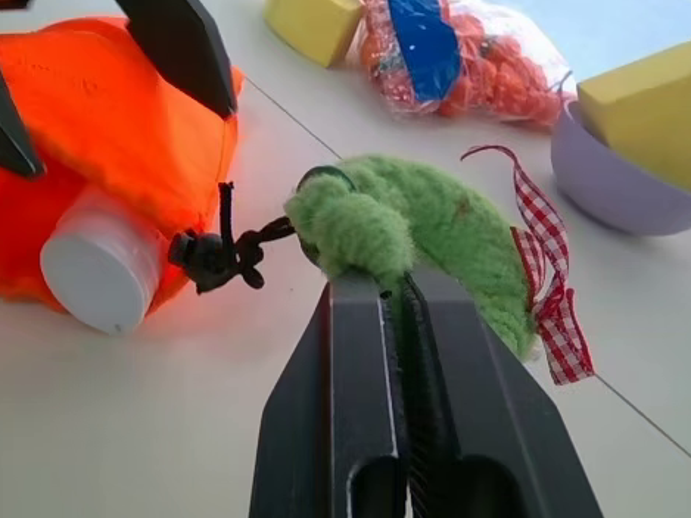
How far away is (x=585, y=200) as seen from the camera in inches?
16.30

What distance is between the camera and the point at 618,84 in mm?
395

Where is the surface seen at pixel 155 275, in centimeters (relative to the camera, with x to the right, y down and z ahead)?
(-6.1, 0.5, 18.4)

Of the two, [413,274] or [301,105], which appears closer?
[413,274]

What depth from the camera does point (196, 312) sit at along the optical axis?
21.3 cm

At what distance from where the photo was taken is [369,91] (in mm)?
455

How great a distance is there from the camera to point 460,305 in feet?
0.26

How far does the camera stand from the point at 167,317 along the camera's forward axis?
0.21 meters

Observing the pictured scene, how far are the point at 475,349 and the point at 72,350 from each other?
0.489 ft

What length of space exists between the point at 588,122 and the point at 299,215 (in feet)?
1.16

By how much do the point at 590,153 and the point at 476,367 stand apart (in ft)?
1.21

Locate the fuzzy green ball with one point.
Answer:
[414,225]

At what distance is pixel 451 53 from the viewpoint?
441 millimetres

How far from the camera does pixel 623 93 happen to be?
0.39m

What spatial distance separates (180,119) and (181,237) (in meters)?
0.05

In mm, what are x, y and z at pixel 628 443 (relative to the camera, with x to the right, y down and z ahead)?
(118, 77, 246)

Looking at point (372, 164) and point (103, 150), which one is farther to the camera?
point (103, 150)

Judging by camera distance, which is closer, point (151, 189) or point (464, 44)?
point (151, 189)
